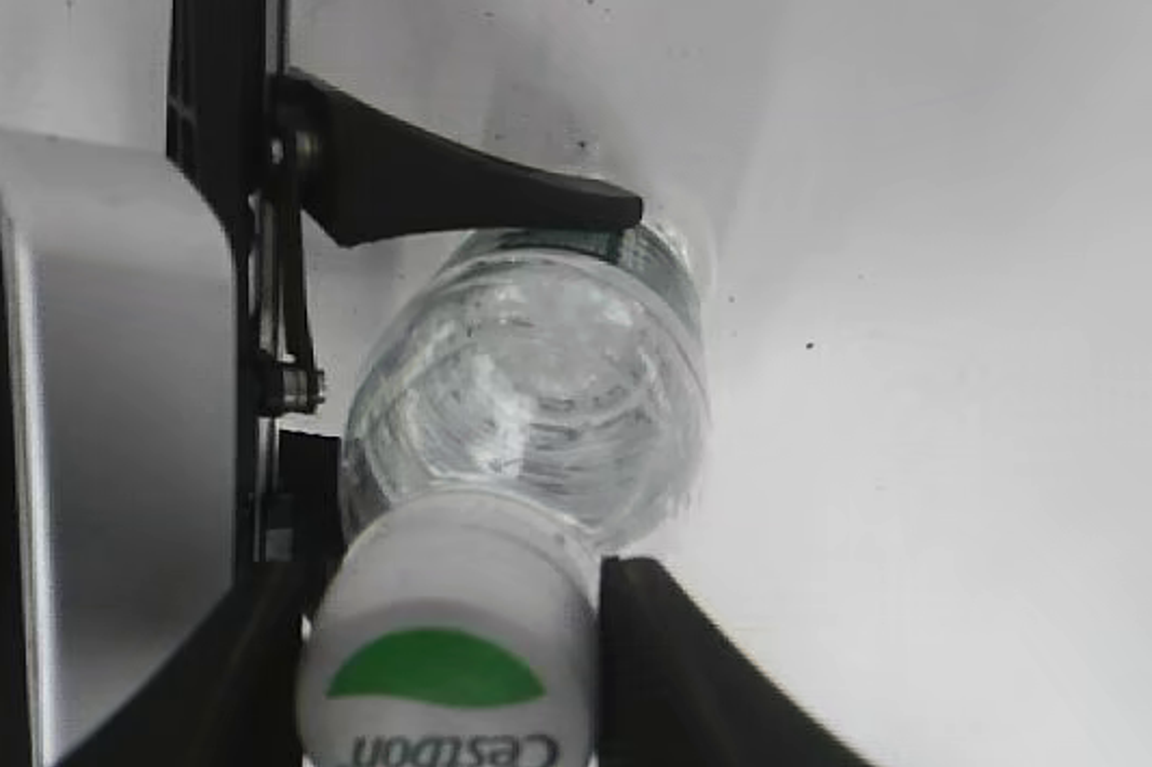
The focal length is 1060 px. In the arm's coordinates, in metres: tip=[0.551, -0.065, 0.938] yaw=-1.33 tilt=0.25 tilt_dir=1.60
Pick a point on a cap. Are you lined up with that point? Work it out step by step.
Cap: pixel (446, 688)
Spot straight below the gripper: (455, 640)
Error right in the image ≈ 0.003 m
Error up in the image ≈ 0.004 m
Image right, in the arm's axes = (cos(yaw), sin(yaw)) = (cos(-1.33), sin(-1.33)) = (0.238, -0.971)
Image up, in the arm's axes = (-sin(yaw), cos(yaw)) = (0.971, 0.238)
Move = error right × image right + error up × image up = 0.003 × (0.238, -0.971) + 0.004 × (0.971, 0.238) = (0.005, -0.002) m
Target = tip + move = (0.551, -0.065) + (0.005, -0.002) = (0.556, -0.067) m
Length of the move = √(0.005² + (-0.002)²) = 0.005 m
Lined up (within 0.02 m)? 0.005 < 0.02, so yes
